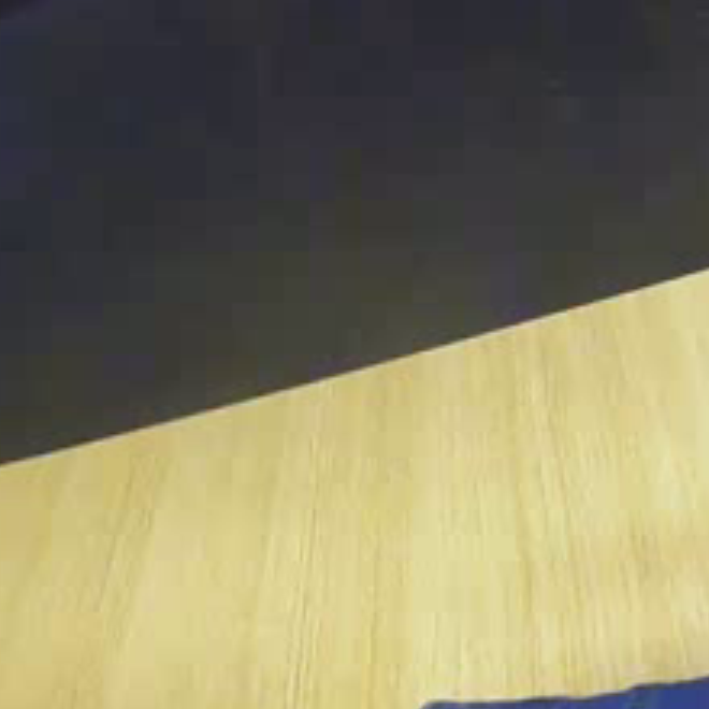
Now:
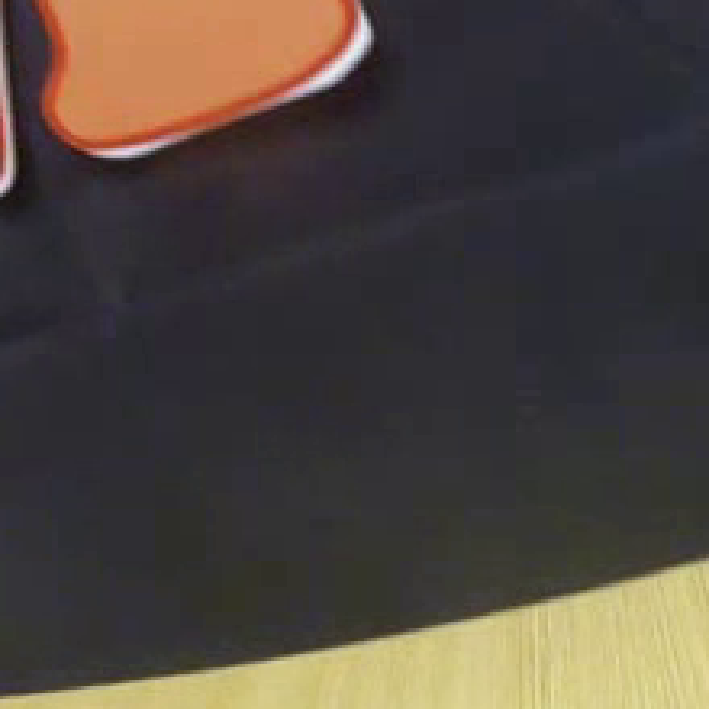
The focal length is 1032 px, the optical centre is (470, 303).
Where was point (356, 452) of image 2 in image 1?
[610, 74]
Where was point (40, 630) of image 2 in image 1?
[172, 334]
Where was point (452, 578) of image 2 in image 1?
[680, 233]
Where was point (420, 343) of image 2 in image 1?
out of view
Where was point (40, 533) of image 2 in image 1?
[196, 202]
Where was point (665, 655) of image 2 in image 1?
out of view
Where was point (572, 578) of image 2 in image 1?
out of view
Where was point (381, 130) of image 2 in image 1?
out of view
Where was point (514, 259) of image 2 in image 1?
out of view
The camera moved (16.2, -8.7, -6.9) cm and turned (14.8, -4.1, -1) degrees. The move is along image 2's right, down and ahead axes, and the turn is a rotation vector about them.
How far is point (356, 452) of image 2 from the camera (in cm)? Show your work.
Same point in image 1: (610, 74)
Lens distortion: too large to triangulate
Depth by eye: about 54.4 cm
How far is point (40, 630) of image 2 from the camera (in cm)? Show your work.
Same point in image 1: (172, 334)
Lens distortion: too large to triangulate
Depth by eye: about 62.6 cm
